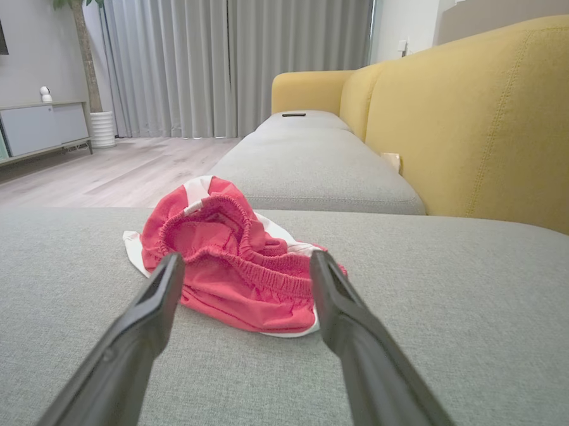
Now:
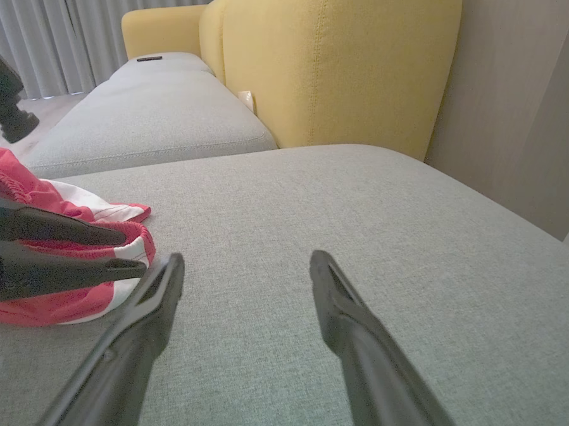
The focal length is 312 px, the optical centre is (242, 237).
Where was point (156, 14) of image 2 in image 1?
[305, 77]
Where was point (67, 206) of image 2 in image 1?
[266, 236]
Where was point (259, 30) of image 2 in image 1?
[421, 99]
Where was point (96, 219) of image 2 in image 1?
[288, 251]
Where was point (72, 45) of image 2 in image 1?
[226, 98]
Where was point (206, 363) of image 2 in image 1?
hidden
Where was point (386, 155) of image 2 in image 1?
out of view
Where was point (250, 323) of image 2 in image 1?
[442, 383]
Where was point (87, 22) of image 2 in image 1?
[243, 80]
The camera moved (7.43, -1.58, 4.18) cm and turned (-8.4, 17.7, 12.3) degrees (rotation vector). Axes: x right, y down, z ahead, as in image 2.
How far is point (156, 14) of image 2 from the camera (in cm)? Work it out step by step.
Match in image 1: (305, 77)
Lens distortion: small
With the camera's turn undone = (305, 77) rotated by (8.4, -17.7, -12.3) degrees = (165, 13)
Disparity in x = 165 - 156 = 9 px, too small to triangulate
Estimated depth: about 243.7 cm
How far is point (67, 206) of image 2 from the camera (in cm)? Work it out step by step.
Match in image 1: (266, 236)
Lens distortion: small
With the camera's turn undone = (266, 236) rotated by (8.4, -17.7, -12.3) degrees = (163, 195)
Disparity in x = 163 - 67 = 96 px
Pixels from centre = 163 - 242 = -79 px
Depth = (focal length * move right - pixels from centre * move ahead) / disparity = (312 * 7.43 - (-79) * 4.18) / 96 = (2318.16 - (-330.22)) / 96 = 2648.38 / 96 = 27.6 cm
